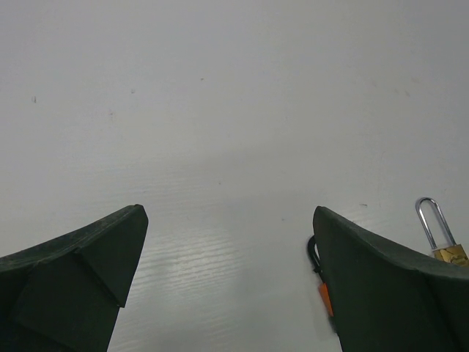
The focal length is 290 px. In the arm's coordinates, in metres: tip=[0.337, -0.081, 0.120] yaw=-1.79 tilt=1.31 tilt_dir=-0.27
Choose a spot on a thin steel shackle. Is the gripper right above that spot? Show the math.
Thin steel shackle: at (438, 213)
Going straight down, the gripper lands at: (210, 249)
Error right in the image ≈ 0.245 m
Error up in the image ≈ 0.049 m
Image right, in the arm's axes = (cos(yaw), sin(yaw)) = (cos(-1.79), sin(-1.79)) = (-0.217, -0.976)
Image up, in the arm's axes = (-sin(yaw), cos(yaw)) = (0.976, -0.217)
Move = error right × image right + error up × image up = 0.245 × (-0.217, -0.976) + 0.049 × (0.976, -0.217) = (-0.005, -0.250) m
New position = tip + move = (0.337, -0.081) + (-0.005, -0.250) = (0.332, -0.331) m
Length of the move = √((-0.005)² + (-0.250)²) = 0.250 m
Lined up (within 0.02 m)? 0.250 ≥ 0.02, so no
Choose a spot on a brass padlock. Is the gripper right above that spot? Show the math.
Brass padlock: at (453, 254)
Going straight down, the gripper lands at: (210, 249)
Error right in the image ≈ 0.237 m
Error up in the image ≈ 0.003 m
Image right, in the arm's axes = (cos(yaw), sin(yaw)) = (cos(-1.79), sin(-1.79)) = (-0.217, -0.976)
Image up, in the arm's axes = (-sin(yaw), cos(yaw)) = (0.976, -0.217)
Move = error right × image right + error up × image up = 0.237 × (-0.217, -0.976) + 0.003 × (0.976, -0.217) = (-0.049, -0.232) m
New position = tip + move = (0.337, -0.081) + (-0.049, -0.232) = (0.288, -0.313) m
Length of the move = √((-0.049)² + (-0.232)²) = 0.237 m
Lined up (within 0.02 m)? 0.237 ≥ 0.02, so no
